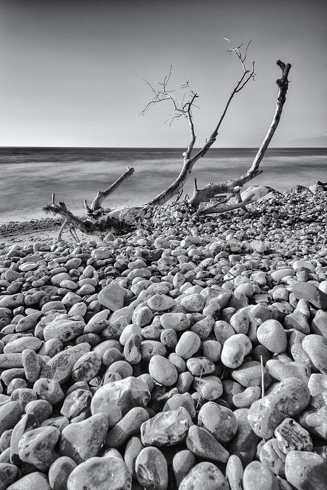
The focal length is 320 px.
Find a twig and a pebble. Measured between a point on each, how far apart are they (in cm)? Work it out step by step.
Twig: at (262, 378), depth ≈ 84.0 cm
Pebble: at (120, 398), depth ≈ 79.1 cm
Offset across the image ≈ 36.9 cm
Depth offset = 84.0 − 79.1 = 4.9 cm
Distance = √(offset across the image² + depth offset²) = √(36.9² + 4.9²) = 37.2 cm
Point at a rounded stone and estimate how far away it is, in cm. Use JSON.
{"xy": [166, 428], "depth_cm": 72.2}
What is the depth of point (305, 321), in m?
1.01
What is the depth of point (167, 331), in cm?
99.8
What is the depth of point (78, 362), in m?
0.93
